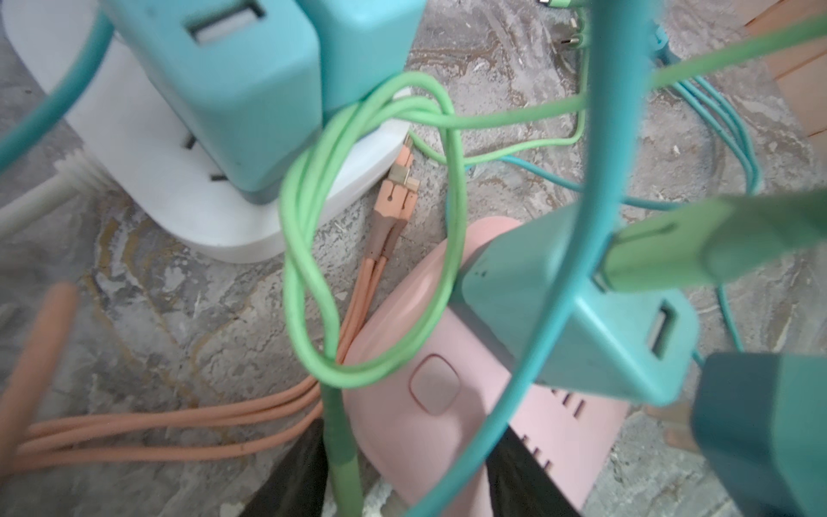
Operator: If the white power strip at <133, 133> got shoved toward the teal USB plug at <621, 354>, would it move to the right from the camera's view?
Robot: Yes
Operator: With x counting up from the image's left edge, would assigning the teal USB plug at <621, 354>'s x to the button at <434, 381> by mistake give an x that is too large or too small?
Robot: Too large
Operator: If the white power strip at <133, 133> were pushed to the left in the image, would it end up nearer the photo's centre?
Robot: No
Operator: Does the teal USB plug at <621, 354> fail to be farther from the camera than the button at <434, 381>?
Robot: Yes
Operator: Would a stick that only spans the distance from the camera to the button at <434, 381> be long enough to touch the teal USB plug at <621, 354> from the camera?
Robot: Yes
